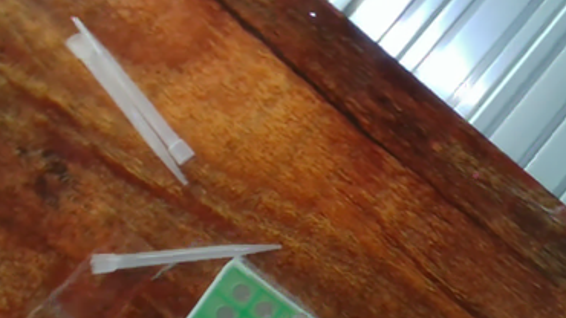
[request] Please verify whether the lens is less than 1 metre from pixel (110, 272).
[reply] yes
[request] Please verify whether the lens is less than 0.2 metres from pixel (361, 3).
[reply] no
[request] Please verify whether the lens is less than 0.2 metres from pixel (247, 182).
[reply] no
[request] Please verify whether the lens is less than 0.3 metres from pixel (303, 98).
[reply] no
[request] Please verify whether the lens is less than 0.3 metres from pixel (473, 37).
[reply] no
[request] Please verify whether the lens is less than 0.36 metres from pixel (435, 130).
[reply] no
